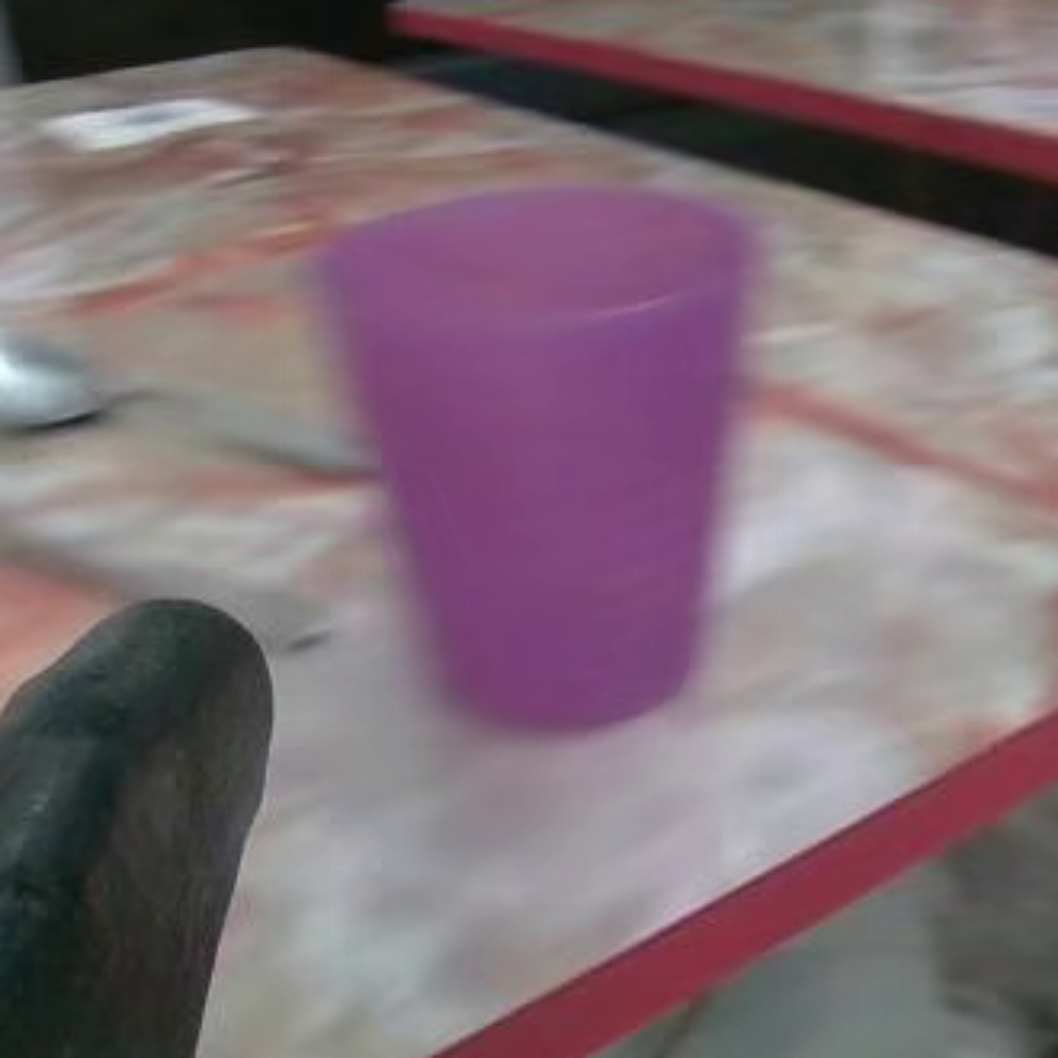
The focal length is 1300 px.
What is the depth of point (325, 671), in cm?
25.2
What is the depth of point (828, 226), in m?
0.484
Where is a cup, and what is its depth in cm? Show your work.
Location: (540, 440)
Edges: (376, 458), (722, 458)
Span in the image = 722 - 376 = 346 px
Actual span ≈ 5.6 cm
Depth = focal length * actual span / span in the image = 1300 * 5.6 / 346 = 21.0 cm
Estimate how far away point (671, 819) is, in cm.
21.2
